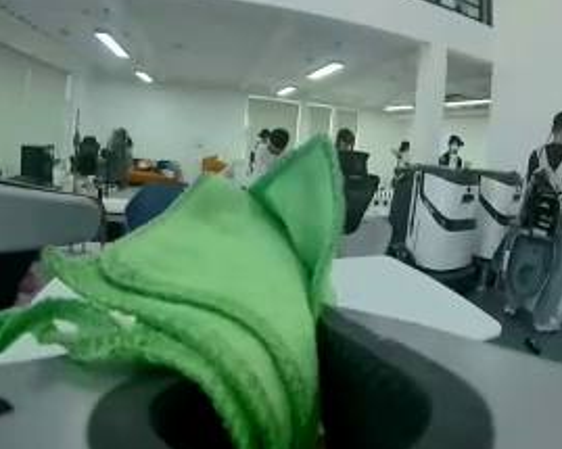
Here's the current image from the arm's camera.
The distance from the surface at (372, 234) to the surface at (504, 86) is 2.4 metres.
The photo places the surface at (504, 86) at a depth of 2.5 metres.
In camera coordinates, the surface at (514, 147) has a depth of 2.5 metres.
